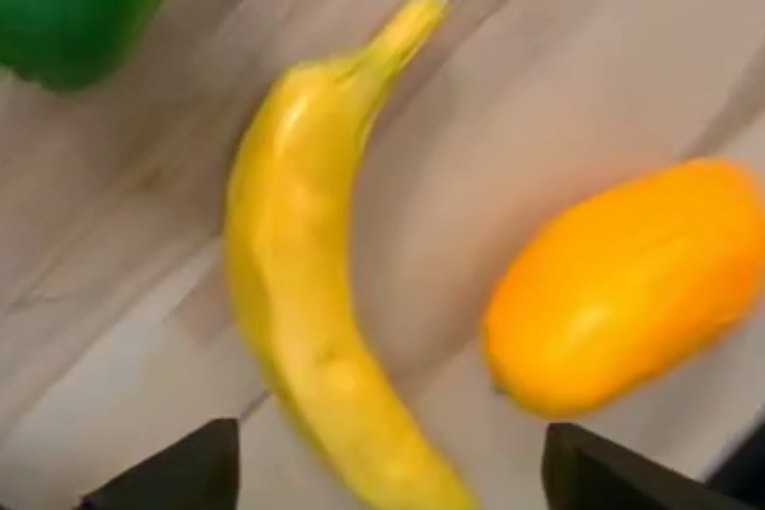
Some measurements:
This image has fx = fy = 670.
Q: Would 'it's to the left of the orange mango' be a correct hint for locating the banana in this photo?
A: yes
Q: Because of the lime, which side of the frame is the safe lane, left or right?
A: right
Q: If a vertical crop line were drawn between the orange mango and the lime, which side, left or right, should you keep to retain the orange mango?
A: right
